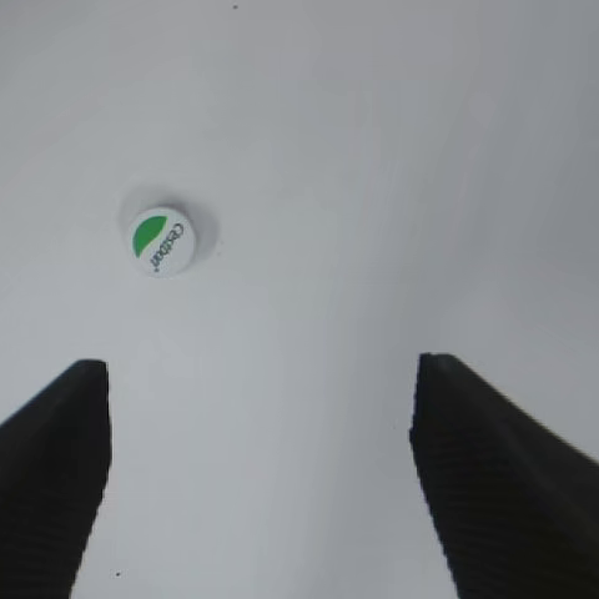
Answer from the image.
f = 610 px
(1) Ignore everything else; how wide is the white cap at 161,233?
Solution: 2.7 centimeters.
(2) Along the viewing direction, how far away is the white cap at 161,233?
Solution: 26.1 centimeters.
